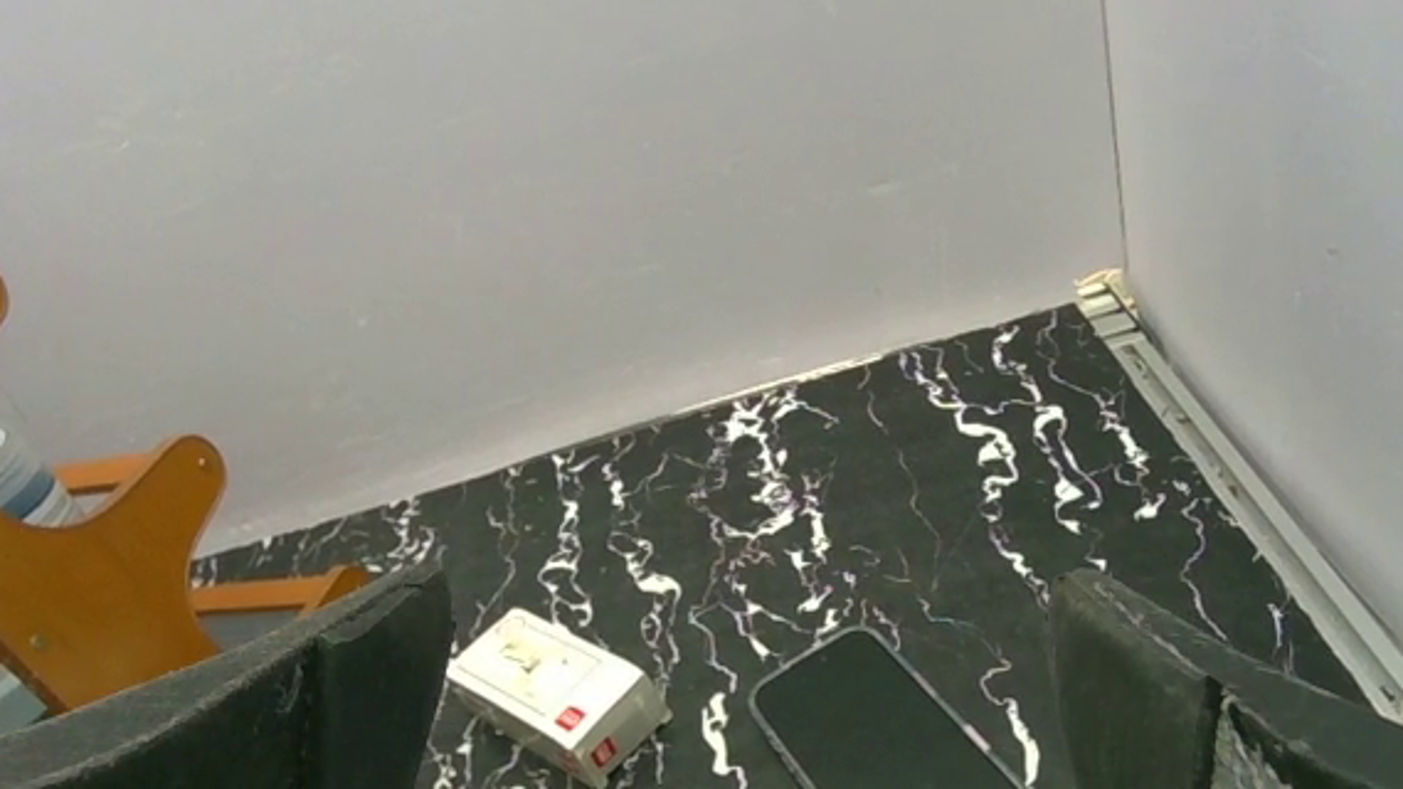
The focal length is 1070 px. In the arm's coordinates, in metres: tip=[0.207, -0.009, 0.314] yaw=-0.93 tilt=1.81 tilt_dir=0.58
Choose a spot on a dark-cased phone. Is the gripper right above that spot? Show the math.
Dark-cased phone: pixel (893, 768)
Spot straight below the gripper: below the picture
Offset right in the picture ≈ -0.024 m
Offset up in the picture ≈ 0.197 m
Picture right, in the arm's axes = (cos(yaw), sin(yaw)) = (cos(-0.93), sin(-0.93)) = (0.598, -0.802)
Picture up, in the arm's axes = (-sin(yaw), cos(yaw)) = (0.802, 0.598)
Move = offset right × picture right + offset up × picture up = -0.024 × (0.598, -0.802) + 0.197 × (0.802, 0.598) = (0.144, 0.137) m
New position = tip + move = (0.207, -0.009) + (0.144, 0.137) = (0.351, 0.128) m
Length of the move = √(0.144² + 0.137²) = 0.199 m
Lined up (within 0.02 m)? 0.199 ≥ 0.02, so no
